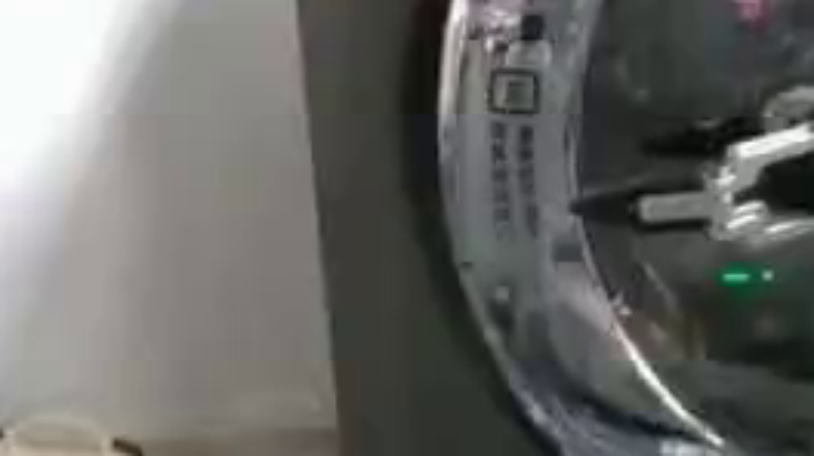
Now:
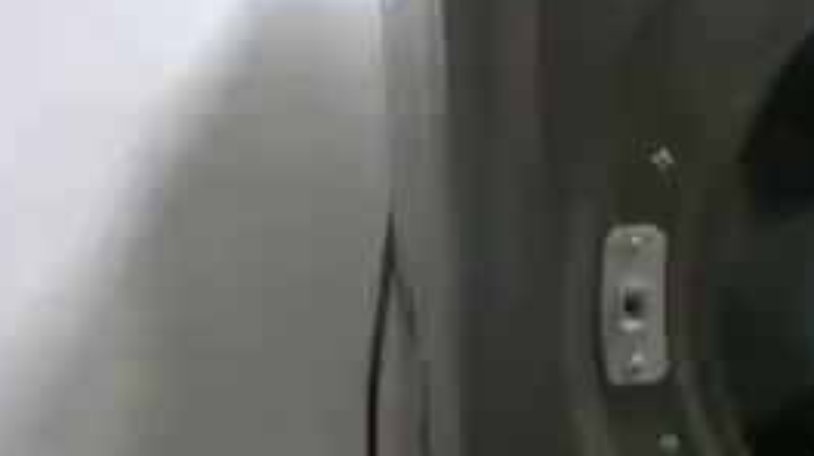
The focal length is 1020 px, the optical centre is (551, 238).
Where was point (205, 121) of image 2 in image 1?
out of view
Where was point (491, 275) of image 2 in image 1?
[336, 108]
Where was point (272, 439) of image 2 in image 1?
[259, 292]
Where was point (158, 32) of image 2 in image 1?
out of view
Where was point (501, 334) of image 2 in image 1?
[347, 164]
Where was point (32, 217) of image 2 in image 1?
[22, 78]
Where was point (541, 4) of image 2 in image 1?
out of view
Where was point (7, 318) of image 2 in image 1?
[6, 175]
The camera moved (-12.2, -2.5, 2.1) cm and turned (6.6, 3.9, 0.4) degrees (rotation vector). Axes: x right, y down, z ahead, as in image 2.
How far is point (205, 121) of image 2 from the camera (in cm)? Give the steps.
Same point in image 1: out of view, so can't triangulate
Depth by eye ≈ 119.4 cm
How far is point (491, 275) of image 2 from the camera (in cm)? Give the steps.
Same point in image 1: (336, 108)
Lens distortion: small
Corrected for the turn = (336, 108) rotated by (-6.6, -3.9, -0.4) degrees = (264, 227)
Parallax in x = 264 − 491 = -227 px
Pixels from centre = 264 − 551 = -287 px
Depth = (focal length × move right − pixels from centre × move ahead) ÷ parallax = (1020 × (-12.2) − (-287) × 2.1) ÷ (-227) = (-12444 − (-602.7)) ÷ (-227) = -11841.3 ÷ (-227) = 52.2 cm
